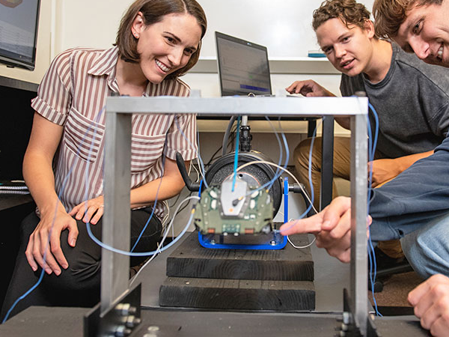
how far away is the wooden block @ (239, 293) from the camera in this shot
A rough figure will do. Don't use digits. Eighty-eight centimetres.
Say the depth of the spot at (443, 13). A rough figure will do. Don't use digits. One hundred one centimetres.
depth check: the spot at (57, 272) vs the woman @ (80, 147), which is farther The woman @ (80, 147).
